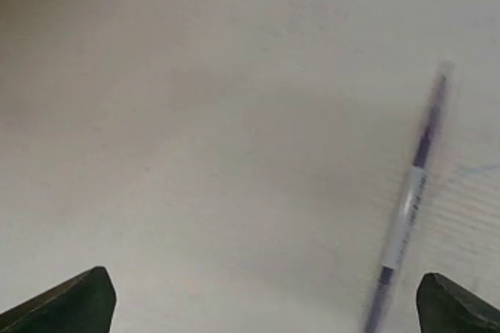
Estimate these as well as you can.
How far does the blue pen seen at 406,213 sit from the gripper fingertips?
13.7cm

